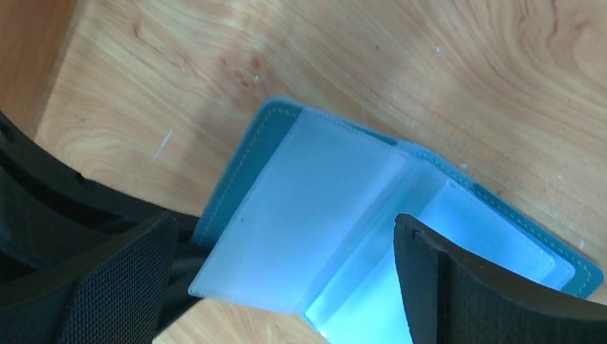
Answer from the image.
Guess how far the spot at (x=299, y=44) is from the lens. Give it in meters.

0.20 meters

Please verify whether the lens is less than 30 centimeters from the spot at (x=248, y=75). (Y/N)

Y

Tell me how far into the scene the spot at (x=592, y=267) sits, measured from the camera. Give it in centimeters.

16 centimeters

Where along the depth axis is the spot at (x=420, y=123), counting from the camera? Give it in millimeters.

181 millimeters

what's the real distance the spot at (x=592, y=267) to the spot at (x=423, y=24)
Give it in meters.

0.12 meters

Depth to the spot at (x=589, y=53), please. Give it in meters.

0.15 meters

